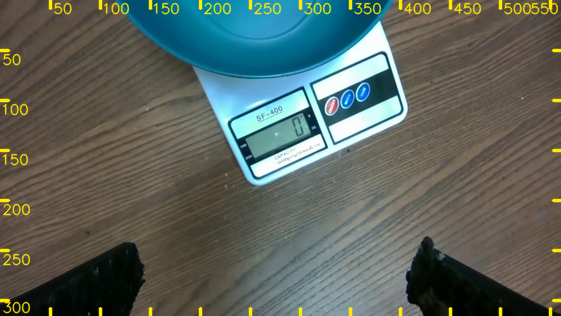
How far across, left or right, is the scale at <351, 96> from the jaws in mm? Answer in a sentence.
Seen from the wrist camera, the scale at <351, 96> is offset from the fingertips by 59 mm to the right.
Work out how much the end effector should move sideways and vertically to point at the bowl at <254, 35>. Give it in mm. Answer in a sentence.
To line the gripper up with the bowl at <254, 35>, it should move 19 mm to the left and 62 mm up.
